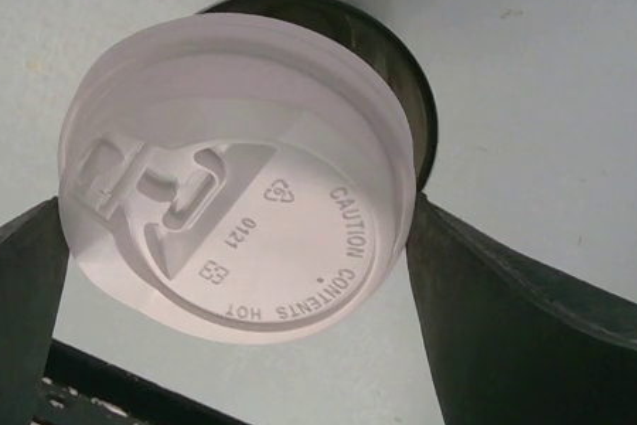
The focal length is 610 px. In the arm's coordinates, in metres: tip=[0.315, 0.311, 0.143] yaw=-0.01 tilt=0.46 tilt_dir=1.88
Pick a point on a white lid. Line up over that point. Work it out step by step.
White lid: pixel (239, 184)
Where the gripper would land: (236, 212)
Gap right in the image ≈ 0.003 m
Gap up in the image ≈ 0.016 m
Image right, in the arm's axes = (cos(yaw), sin(yaw)) = (cos(-0.01), sin(-0.01)) = (1.000, -0.010)
Image up, in the arm's axes = (-sin(yaw), cos(yaw)) = (0.010, 1.000)
Move = gap right * image right + gap up * image up = 0.003 * (1.000, -0.010) + 0.016 * (0.010, 1.000) = (0.003, 0.016) m
Goal = tip + move = (0.315, 0.311) + (0.003, 0.016) = (0.318, 0.327) m
Length of the move = sqrt(0.003^2 + 0.016^2) = 0.016 m
Lined up already (within 0.02 m)? 0.016 < 0.02, so yes
